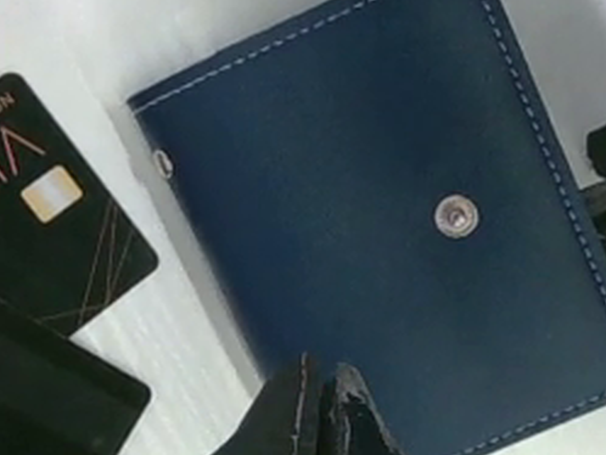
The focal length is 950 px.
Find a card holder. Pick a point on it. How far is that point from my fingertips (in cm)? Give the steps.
Where the fingertips would meet: pixel (315, 391), depth ≈ 14.9 cm
Card holder: pixel (363, 164), depth ≈ 19.9 cm
Ahead = object depth - fingertip depth = 19.9 - 14.9 = 5.0 cm
Right of the fingertips ≈ 1.0 cm
Down from the fingertips ≈ -4.1 cm
Straight-line distance = sqrt(ahead^2 + right^2 + down^2) = sqrt(5.0^2 + 1.0^2 + (-4.1)^2) = 6.5 cm
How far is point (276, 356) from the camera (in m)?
0.210
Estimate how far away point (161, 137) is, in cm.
20.1
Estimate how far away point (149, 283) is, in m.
0.216
